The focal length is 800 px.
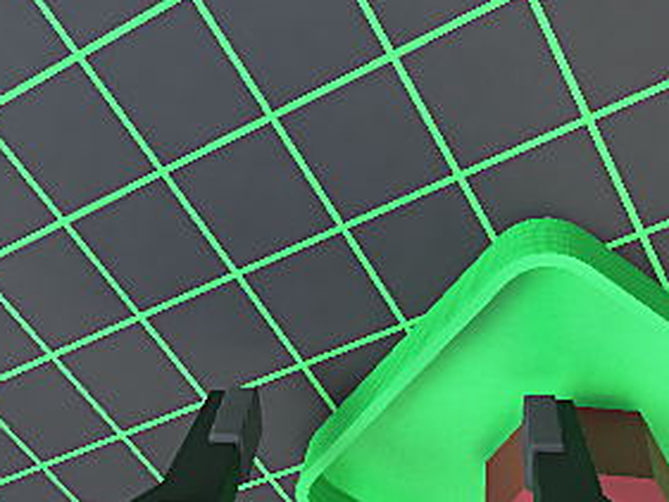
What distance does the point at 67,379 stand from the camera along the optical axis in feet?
0.671

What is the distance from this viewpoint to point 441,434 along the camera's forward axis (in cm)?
18.8

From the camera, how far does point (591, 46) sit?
0.454 ft

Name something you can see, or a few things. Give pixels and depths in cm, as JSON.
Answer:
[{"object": "tray", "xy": [601, 358], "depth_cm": 16.8}]

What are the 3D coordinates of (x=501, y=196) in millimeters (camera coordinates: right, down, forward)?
(34, -11, 157)

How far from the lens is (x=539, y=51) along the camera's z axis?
141 millimetres

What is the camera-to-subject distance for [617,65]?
0.457 ft

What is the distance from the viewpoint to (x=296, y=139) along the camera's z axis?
0.523ft

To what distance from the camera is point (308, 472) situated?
0.186 metres

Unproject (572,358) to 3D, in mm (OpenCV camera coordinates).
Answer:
(52, 23, 170)

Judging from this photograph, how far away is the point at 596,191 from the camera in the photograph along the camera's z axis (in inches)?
6.00
